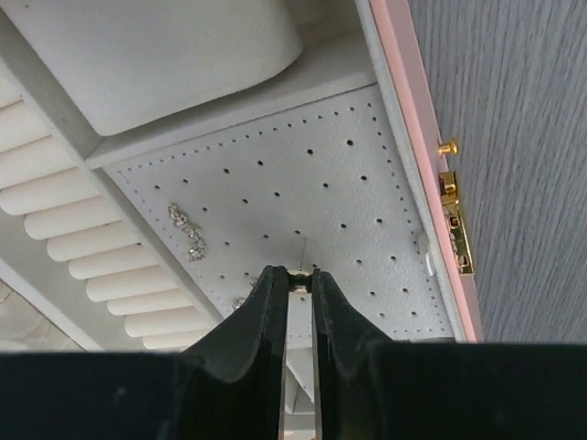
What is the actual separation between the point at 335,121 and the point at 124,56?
2.23 inches

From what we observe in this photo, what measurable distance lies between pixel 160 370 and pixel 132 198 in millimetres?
128

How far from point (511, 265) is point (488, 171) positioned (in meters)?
0.07

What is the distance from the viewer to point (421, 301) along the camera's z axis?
0.15 metres

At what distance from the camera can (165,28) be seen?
0.11 metres

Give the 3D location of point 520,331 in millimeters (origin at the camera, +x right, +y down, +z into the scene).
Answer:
(146, 71, 272)

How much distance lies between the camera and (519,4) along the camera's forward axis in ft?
0.50

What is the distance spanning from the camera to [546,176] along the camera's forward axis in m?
0.20

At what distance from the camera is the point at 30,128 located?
0.480 ft

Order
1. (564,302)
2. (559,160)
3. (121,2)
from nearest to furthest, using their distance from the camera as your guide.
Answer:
(121,2), (559,160), (564,302)

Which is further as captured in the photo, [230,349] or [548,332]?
[548,332]

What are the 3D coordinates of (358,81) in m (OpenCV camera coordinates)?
(0.016, -0.033, 0.103)

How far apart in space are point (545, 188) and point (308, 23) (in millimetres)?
143

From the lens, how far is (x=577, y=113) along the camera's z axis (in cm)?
17.3

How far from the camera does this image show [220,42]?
0.352 ft

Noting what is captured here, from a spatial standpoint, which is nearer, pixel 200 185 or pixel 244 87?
pixel 244 87

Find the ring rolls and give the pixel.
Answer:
(43, 184)

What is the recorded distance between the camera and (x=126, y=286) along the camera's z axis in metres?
0.20
